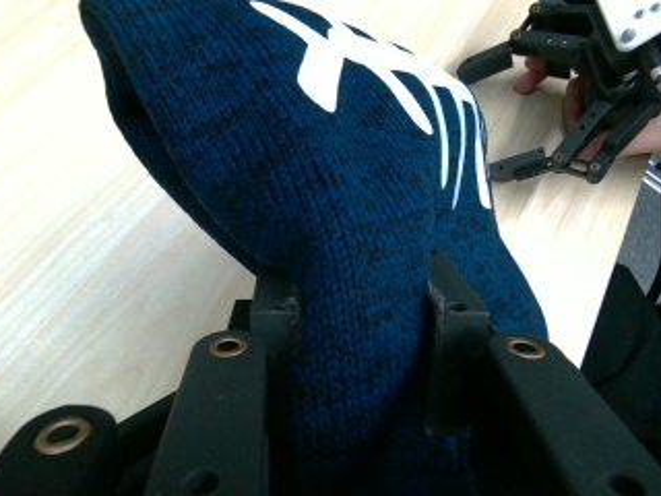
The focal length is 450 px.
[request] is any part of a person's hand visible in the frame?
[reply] Yes, part of a hand is visible at the upper right.
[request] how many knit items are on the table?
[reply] There is one knit item.
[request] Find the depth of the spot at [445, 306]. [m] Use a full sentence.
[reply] From where the picture was taken, the spot at [445, 306] is about 0.081 m away.
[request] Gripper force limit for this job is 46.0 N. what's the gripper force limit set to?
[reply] 46.0 N
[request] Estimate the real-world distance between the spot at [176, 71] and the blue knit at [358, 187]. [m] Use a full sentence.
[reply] Measured point to point, the spot at [176, 71] and the blue knit at [358, 187] are 0.043 m apart.
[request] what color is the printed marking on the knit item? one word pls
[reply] White
